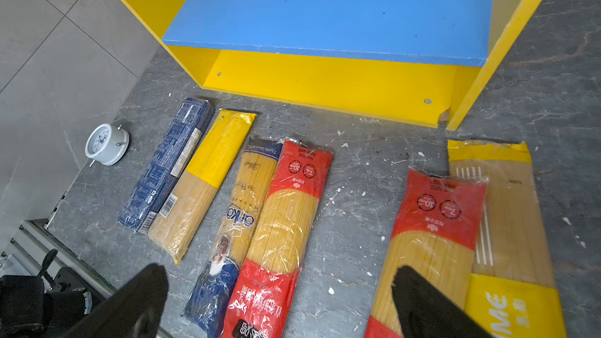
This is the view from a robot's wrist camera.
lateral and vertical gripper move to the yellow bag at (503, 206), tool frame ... right: 266 mm, down: 102 mm
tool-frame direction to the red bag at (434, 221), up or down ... down
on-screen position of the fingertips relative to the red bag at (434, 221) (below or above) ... below
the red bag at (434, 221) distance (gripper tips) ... 269 mm
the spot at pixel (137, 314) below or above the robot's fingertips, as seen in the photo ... below
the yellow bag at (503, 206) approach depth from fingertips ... 149 mm
